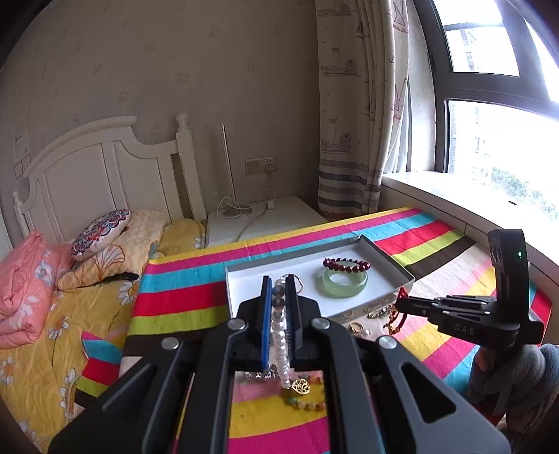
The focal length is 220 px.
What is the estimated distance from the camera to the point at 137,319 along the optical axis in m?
0.303

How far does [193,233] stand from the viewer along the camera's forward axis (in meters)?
0.953

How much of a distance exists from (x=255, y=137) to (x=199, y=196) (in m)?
0.438

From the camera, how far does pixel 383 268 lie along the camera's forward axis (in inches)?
14.72

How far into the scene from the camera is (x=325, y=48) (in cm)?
73.8

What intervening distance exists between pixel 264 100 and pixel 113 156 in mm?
885

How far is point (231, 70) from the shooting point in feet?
2.951

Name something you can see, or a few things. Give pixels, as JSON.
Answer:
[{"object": "white pearl necklace", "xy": [281, 335]}, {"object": "window sill", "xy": [471, 205]}]

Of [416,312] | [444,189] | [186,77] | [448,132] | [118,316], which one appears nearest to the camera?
[416,312]

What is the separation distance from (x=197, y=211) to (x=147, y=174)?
14.04 inches

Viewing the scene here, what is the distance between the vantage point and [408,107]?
686mm

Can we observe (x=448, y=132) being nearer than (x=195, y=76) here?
Yes

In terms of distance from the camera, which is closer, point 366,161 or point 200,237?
point 366,161

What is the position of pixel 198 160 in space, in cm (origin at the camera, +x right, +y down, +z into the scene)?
(-42.5, -37.1, 105.8)

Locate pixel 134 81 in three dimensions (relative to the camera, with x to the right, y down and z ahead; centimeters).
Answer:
(-78.1, -80.1, 75.9)

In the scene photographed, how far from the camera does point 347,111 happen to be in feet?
2.717

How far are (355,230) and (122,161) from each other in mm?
1152

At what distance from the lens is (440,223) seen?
20.18 inches
